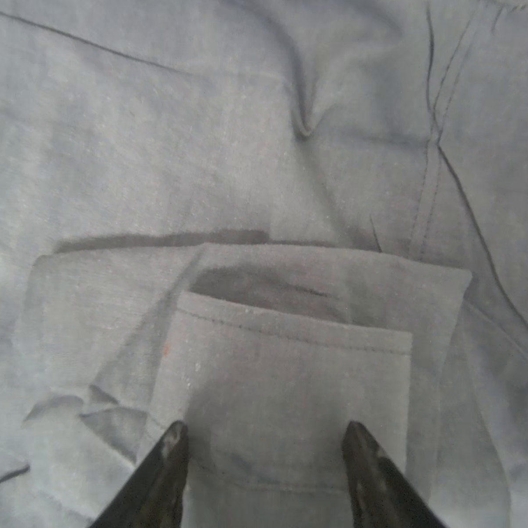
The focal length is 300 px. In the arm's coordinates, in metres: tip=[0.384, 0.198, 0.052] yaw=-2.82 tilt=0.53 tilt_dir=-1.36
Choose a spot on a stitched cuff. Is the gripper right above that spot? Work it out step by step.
Stitched cuff: pixel (285, 365)
Where the gripper would land: (259, 436)
Gap right in the image ≈ 0.008 m
Gap up in the image ≈ 0.021 m
Image right, in the arm's axes = (cos(yaw), sin(yaw)) = (cos(-2.82), sin(-2.82)) = (-0.949, -0.316)
Image up, in the arm's axes = (-sin(yaw), cos(yaw)) = (0.316, -0.949)
Move = gap right · image right + gap up · image up = 0.008 · (-0.949, -0.316) + 0.021 · (0.316, -0.949) = (-0.001, -0.022) m
New position = tip + move = (0.384, 0.198) + (-0.001, -0.022) = (0.383, 0.176) m
Length of the move = √((-0.001)² + (-0.022)²) = 0.022 m
Lined up (within 0.02 m)? 0.022 ≥ 0.02, so no
